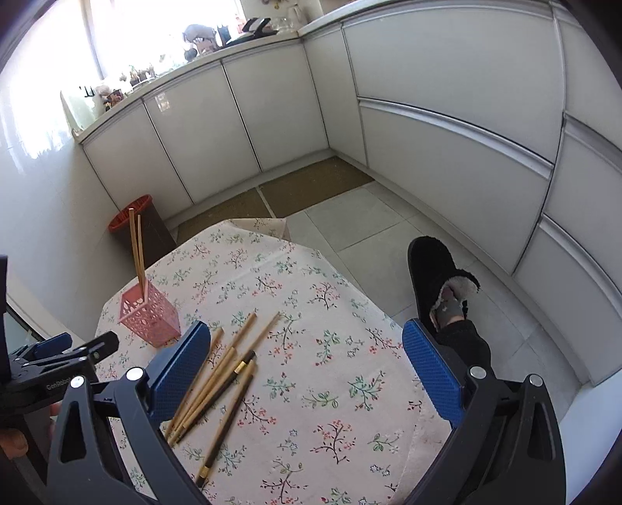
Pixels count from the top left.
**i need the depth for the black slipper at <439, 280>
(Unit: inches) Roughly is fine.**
Its depth is about 17 in.

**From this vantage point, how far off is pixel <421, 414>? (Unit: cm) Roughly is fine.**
That's 20 cm.

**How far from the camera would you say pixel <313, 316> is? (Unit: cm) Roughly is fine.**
Somewhere near 34 cm.

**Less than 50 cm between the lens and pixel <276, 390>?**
Yes

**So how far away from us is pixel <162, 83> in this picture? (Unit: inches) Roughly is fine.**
Pixel <162, 83> sits about 27 in away.

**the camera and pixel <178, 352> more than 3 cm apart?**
Yes

